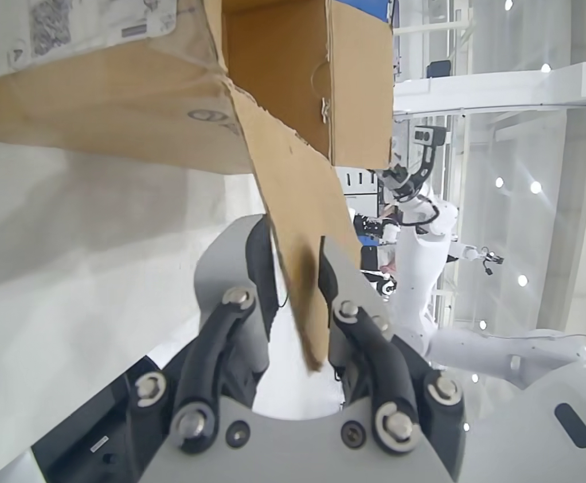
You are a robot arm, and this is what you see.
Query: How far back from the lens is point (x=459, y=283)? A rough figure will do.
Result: 593 cm
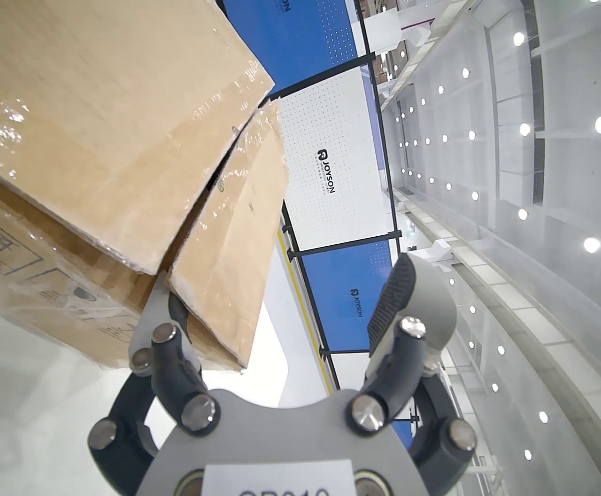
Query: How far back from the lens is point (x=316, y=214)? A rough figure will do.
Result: 238 cm
